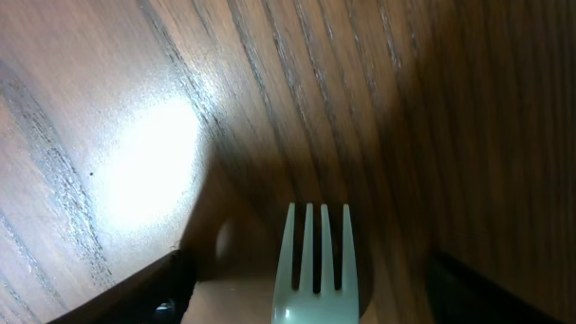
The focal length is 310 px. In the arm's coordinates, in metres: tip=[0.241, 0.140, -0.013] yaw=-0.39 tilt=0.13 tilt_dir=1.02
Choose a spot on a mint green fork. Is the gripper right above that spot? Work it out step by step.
Mint green fork: pixel (305, 310)
Where the gripper would land: (302, 267)
Gap right in the image ≈ 0.000 m
Gap up in the image ≈ -0.006 m
Image right, in the arm's axes = (cos(yaw), sin(yaw)) = (cos(-0.39), sin(-0.39)) = (0.925, -0.380)
Image up, in the arm's axes = (-sin(yaw), cos(yaw)) = (0.380, 0.925)
Move = gap right * image right + gap up * image up = 0.000 * (0.925, -0.380) + (-0.006) * (0.380, 0.925) = (-0.002, -0.006) m
Goal = tip + move = (0.241, 0.140) + (-0.002, -0.006) = (0.239, 0.134) m
Distance to move = sqrt((-0.002)^2 + (-0.006)^2) = 0.006 m
Lined up (within 0.02 m)? 0.006 < 0.02, so yes
